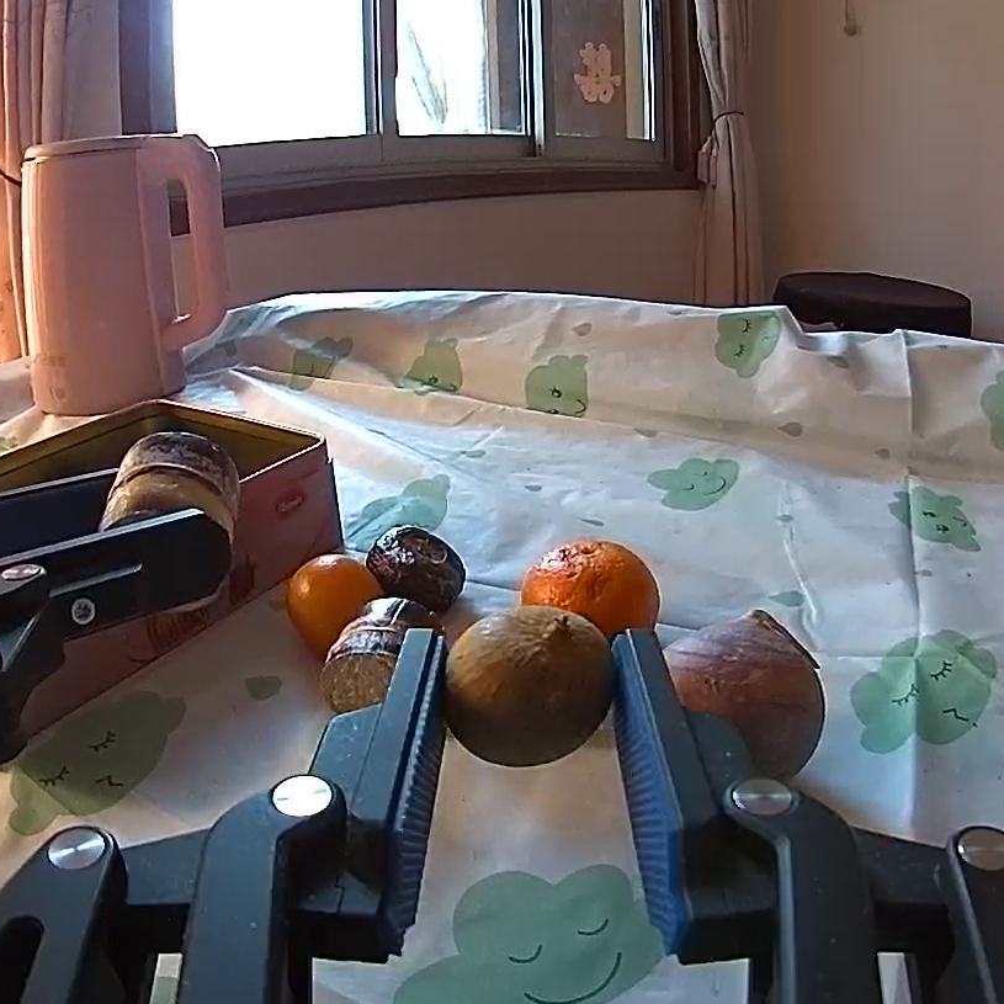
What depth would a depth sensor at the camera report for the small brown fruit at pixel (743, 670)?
I'd estimate 17.2 cm.

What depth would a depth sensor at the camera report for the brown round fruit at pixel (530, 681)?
I'd estimate 10.4 cm.

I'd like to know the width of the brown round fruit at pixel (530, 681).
The brown round fruit at pixel (530, 681): about 2.5 cm.

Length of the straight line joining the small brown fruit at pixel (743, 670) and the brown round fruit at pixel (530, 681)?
I'd say 8.8 cm.

